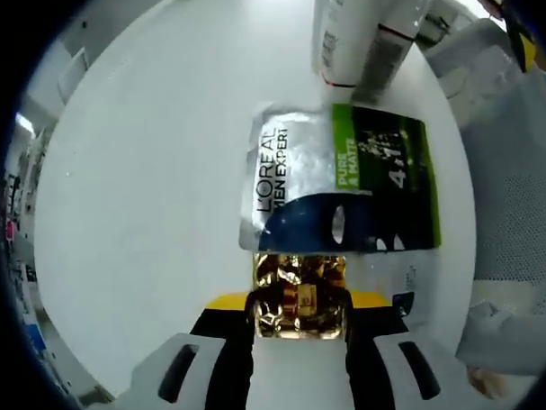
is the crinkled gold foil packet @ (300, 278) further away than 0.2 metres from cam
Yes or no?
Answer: no
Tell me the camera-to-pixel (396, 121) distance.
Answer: 0.130 metres
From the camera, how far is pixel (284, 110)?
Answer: 0.142 metres
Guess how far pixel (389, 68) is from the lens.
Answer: 0.091 metres
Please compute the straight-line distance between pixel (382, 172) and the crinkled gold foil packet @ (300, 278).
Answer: 0.097 metres
